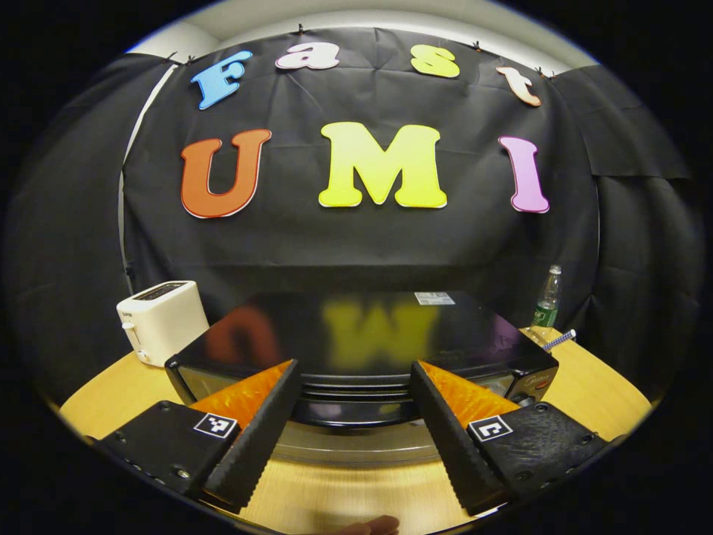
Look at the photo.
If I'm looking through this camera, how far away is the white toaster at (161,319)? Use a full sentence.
The distance between the lens and the white toaster at (161,319) is 31.9 cm.

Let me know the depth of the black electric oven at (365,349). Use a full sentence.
The picture puts the black electric oven at (365,349) at a depth of 17.5 cm.

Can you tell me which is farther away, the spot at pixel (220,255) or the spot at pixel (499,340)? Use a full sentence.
Comparing the spot at pixel (220,255) with the spot at pixel (499,340), the object at greater depth is the spot at pixel (220,255).

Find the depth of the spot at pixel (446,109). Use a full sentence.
In this image, the depth of the spot at pixel (446,109) is roughly 56.0 cm.

